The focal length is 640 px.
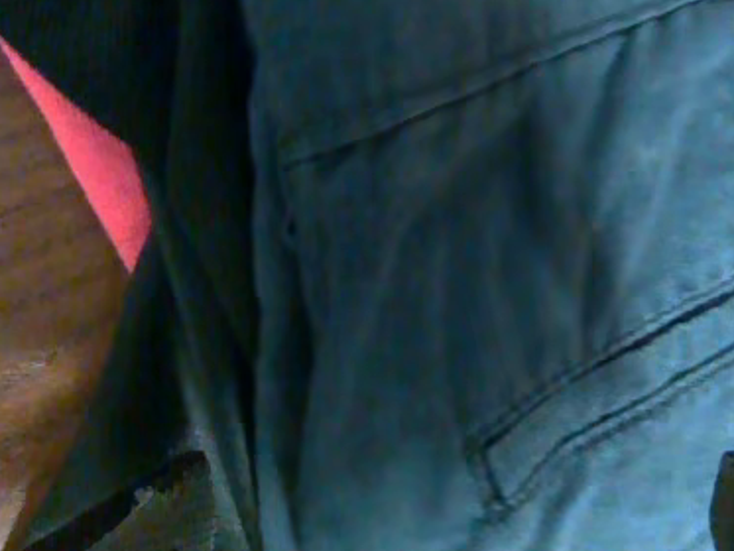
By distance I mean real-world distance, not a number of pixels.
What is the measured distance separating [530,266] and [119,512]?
6.9 centimetres

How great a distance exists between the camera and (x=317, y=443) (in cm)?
10.2

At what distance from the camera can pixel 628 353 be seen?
11.3cm

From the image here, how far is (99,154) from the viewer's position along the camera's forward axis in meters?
0.105

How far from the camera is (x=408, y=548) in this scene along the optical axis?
0.104 m

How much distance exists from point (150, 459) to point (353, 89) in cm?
6.6

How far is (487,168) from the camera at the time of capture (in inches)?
4.14

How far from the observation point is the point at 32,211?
0.108 m

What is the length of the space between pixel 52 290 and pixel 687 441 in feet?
0.384

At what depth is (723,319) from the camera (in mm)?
121

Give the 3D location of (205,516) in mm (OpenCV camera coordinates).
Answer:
(-23, 35, 96)

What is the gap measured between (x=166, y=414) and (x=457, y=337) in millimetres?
47

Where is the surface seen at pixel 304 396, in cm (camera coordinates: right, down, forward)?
(-0.9, 1.9, 10.2)

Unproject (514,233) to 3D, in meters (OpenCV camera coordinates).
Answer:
(0.025, -0.007, 0.106)

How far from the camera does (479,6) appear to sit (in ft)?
0.337

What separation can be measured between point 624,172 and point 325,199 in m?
0.054

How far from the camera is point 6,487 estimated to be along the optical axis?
0.108 m

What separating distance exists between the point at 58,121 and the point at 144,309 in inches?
1.25
